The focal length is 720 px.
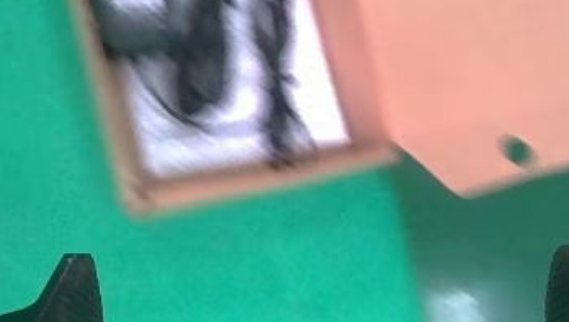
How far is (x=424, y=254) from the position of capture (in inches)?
21.36

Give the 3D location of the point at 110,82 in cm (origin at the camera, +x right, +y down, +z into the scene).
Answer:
(-11.3, -5.0, 46.7)

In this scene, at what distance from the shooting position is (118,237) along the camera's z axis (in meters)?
0.448

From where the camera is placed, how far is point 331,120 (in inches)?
20.75

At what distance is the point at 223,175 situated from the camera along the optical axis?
0.481 meters

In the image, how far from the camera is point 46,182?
437 mm

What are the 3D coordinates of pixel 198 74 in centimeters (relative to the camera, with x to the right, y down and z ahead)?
(-5.8, -5.8, 49.2)

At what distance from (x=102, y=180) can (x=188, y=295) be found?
9.2 cm

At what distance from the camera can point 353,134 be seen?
1.702ft

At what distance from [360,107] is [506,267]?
0.612 feet

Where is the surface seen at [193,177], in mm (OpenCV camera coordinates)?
(-60, 12, 474)

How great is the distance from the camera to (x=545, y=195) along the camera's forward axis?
606mm

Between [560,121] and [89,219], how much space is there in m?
0.343

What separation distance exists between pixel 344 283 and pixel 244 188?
10.4 cm

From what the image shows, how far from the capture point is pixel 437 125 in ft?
1.635

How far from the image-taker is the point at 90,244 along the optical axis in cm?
43.9

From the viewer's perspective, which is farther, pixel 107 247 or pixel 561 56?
pixel 561 56

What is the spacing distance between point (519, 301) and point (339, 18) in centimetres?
26.8

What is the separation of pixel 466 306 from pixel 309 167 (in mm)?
174
